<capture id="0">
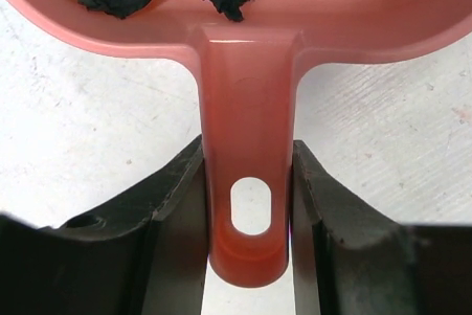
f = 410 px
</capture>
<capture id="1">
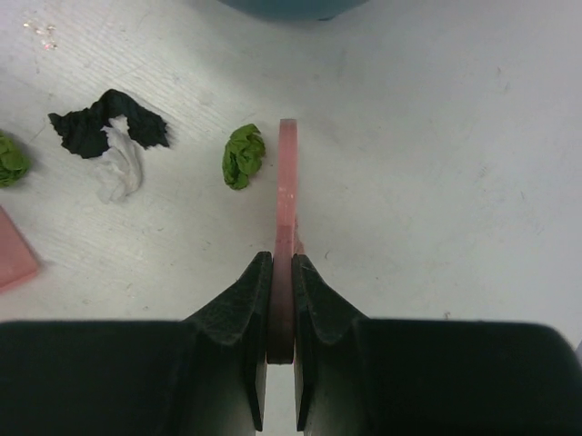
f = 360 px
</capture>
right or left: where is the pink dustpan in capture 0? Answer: right
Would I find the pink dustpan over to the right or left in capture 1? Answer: left
